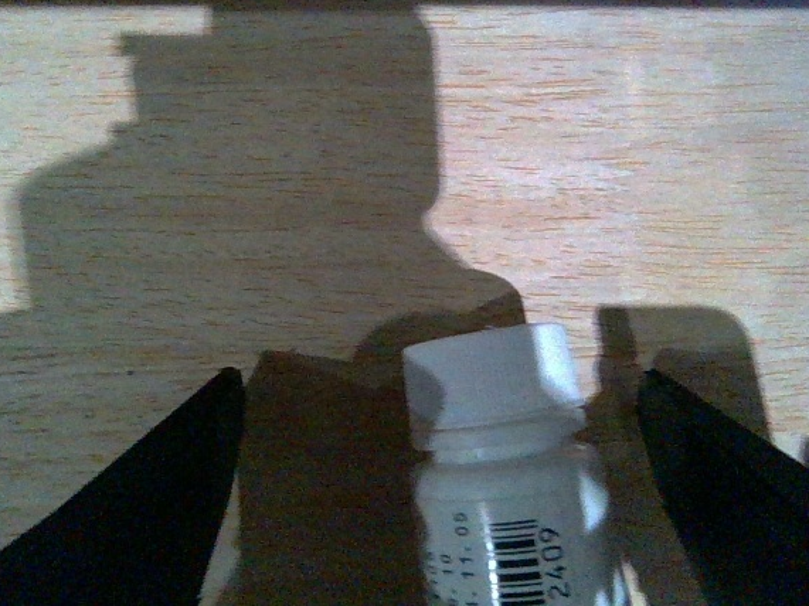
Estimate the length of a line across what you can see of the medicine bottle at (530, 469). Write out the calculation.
Physical size: about 2.9 cm
Edge pixels: (415, 485), (599, 461)
Size in pixels = sqrt((599 - 415)^2 + (485 - 461)^2) = 186 px
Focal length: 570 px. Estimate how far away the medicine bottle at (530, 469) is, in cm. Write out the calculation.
Depth = focal length * physical size / size in pixels = 570 * 2.9 / 186 = 8.9 cm
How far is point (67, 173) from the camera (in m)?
0.11
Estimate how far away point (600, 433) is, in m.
0.11
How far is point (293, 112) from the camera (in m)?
0.12
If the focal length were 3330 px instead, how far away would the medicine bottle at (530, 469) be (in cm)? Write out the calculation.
Depth = focal length * physical size / size in pixels = 3330 * 2.9 / 186 = 51.9 cm
